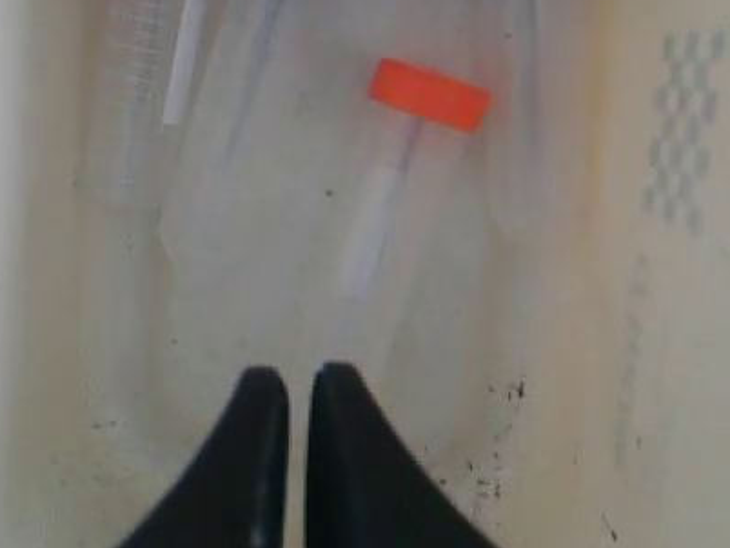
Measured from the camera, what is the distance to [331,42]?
271 millimetres

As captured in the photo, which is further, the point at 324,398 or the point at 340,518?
the point at 324,398

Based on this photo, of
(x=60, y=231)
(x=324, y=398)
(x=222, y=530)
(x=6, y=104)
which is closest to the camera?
(x=222, y=530)

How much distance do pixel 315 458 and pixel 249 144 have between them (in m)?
0.186

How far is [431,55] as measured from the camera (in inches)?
10.71

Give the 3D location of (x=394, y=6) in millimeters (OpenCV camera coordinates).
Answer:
(9, -82, 269)

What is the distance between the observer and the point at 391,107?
27.4cm

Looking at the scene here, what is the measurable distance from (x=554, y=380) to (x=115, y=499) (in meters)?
0.144

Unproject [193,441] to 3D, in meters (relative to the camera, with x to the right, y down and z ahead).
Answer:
(-0.056, 0.055, 0.297)

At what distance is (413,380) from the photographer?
0.967 feet

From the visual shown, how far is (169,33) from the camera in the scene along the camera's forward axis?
26.3 cm

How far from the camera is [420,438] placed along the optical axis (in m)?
0.300

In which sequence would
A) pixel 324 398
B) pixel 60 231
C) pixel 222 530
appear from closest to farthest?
pixel 222 530, pixel 324 398, pixel 60 231

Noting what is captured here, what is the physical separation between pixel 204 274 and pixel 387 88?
8.5 cm

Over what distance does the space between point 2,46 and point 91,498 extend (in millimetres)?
141

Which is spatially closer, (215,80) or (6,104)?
(6,104)

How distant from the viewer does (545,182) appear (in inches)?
10.95

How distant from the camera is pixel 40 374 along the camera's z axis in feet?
0.824

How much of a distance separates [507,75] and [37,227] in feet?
0.477

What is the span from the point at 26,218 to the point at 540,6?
0.162m

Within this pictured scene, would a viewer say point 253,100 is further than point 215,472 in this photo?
Yes

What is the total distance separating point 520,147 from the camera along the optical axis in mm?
276

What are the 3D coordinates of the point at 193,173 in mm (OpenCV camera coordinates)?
(-54, -32, 277)
